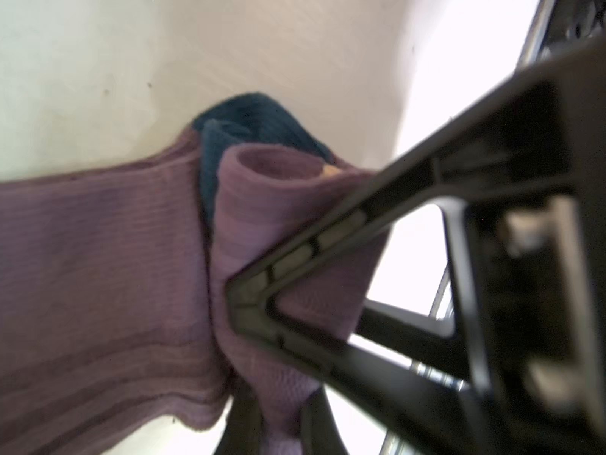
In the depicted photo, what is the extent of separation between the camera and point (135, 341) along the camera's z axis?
0.074m

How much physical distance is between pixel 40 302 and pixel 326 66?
11.3 centimetres

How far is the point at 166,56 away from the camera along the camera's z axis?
6.8 centimetres

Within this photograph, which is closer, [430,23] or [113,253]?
[113,253]

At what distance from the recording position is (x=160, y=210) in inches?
2.73

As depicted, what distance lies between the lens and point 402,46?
0.115 m

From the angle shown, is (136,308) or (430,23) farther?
(430,23)

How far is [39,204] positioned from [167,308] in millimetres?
41

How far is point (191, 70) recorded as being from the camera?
0.072 metres

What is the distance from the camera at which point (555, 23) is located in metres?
0.176

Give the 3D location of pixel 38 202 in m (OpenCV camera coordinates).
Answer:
(-0.065, -0.006, 0.056)

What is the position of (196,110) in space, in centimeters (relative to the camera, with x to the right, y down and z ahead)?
(-3.3, -3.3, 7.5)

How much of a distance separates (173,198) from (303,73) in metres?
0.062

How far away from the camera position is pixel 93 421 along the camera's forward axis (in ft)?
0.244

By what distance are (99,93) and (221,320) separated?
67 millimetres

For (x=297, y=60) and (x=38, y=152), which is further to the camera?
(x=297, y=60)

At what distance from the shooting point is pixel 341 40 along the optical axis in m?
0.097

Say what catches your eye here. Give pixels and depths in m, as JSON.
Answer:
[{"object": "purple sock", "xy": [56, 276], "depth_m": 0.061}]
